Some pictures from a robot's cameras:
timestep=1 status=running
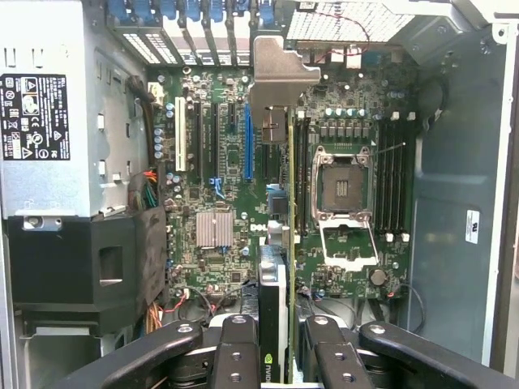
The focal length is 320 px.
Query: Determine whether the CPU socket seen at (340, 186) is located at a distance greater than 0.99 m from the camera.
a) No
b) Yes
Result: a)
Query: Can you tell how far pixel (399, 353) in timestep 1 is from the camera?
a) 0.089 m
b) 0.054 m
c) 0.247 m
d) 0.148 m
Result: a)
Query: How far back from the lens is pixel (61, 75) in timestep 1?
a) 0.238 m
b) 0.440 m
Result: a)
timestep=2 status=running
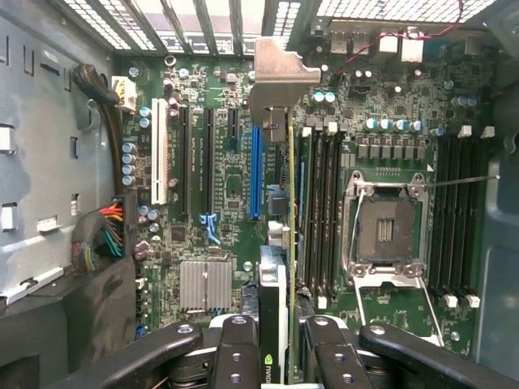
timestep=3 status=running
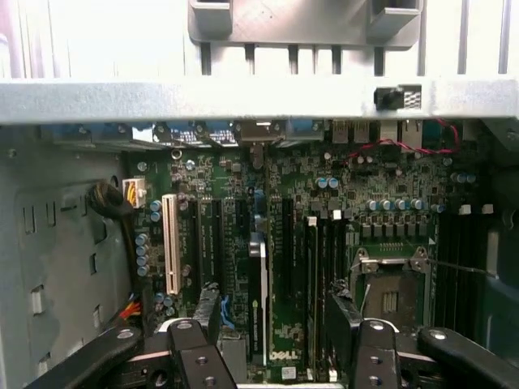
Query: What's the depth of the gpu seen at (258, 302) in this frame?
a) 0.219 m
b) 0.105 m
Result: a)
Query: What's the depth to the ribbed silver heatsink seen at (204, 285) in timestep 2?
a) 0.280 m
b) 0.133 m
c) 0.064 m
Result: a)
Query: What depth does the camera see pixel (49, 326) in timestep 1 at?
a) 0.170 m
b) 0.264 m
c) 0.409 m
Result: b)
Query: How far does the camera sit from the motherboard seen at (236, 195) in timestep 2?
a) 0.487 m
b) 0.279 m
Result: b)
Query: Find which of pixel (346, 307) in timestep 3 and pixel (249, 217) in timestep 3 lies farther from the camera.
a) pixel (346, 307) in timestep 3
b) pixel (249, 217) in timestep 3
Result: b)
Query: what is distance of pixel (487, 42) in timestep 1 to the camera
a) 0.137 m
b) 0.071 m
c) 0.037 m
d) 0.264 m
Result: d)
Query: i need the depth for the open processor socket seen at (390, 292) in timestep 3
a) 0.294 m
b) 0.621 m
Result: a)
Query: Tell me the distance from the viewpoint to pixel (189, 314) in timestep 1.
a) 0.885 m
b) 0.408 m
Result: b)
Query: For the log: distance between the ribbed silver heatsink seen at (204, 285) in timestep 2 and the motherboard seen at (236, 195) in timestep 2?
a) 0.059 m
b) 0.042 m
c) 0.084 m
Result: c)
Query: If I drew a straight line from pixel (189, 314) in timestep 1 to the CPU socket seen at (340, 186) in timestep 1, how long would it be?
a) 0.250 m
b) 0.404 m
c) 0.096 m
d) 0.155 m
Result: a)
